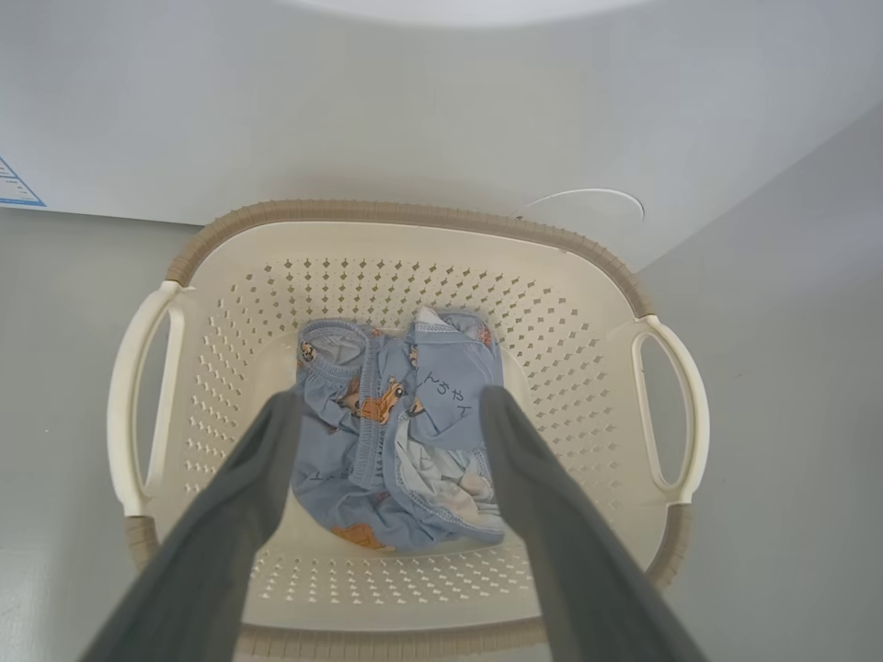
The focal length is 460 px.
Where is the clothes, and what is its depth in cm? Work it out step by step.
Pixel: (395, 450)
Endpoints: (396, 336), (399, 552)
Apparent span = √((399 - 396)² + (552 - 336)²) = 216 px
Physical span ≈ 15.0 cm
Depth = focal length · physical span / apparent span = 460 · 15.0 / 216 = 31.9 cm
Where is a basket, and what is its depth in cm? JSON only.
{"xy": [404, 214], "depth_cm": 27.2}
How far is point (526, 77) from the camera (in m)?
0.220
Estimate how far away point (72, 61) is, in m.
0.209
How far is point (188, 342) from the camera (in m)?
0.231
